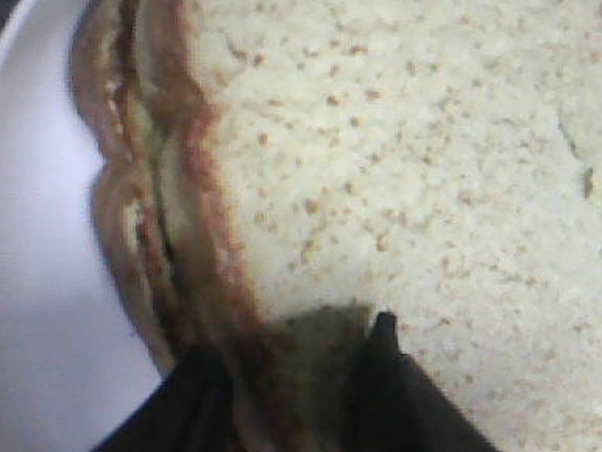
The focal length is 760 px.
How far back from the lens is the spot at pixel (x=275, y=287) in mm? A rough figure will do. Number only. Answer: 121
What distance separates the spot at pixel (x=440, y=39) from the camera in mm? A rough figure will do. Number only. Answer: 139
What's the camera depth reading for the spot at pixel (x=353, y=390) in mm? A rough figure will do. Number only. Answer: 127
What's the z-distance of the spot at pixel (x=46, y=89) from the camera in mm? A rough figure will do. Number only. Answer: 137
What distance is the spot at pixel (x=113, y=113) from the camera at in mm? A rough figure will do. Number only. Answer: 128
